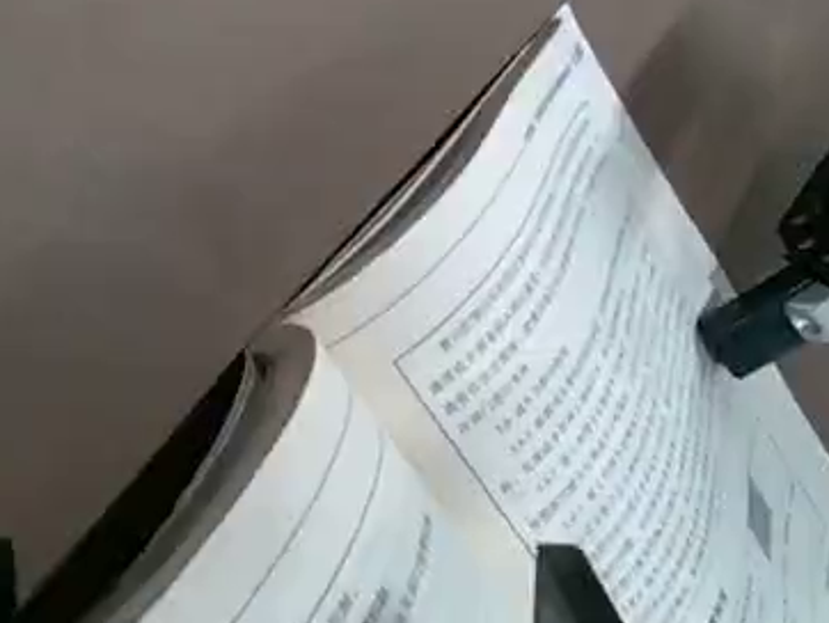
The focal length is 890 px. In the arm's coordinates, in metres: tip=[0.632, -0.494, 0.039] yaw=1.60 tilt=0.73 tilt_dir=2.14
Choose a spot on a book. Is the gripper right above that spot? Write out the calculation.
Book: at (491, 383)
Going straight down, the gripper lands at: (282, 557)
Offset right in the image ≈ 0.078 m
Offset up in the image ≈ 0.037 m
Image right, in the arm's axes = (cos(yaw), sin(yaw)) = (cos(1.60), sin(1.60)) = (-0.029, 1.000)
Image up, in the arm's axes = (-sin(yaw), cos(yaw)) = (-1.000, -0.029)
Move = offset right × image right + offset up × image up = 0.078 × (-0.029, 1.000) + 0.037 × (-1.000, -0.029) = (-0.039, 0.077) m
Target = tip + move = (0.632, -0.494) + (-0.039, 0.077) = (0.593, -0.417) m
Length of the move = √((-0.039)² + 0.077²) = 0.086 m
Lined up (within 0.02 m)? 0.086 ≥ 0.02, so no
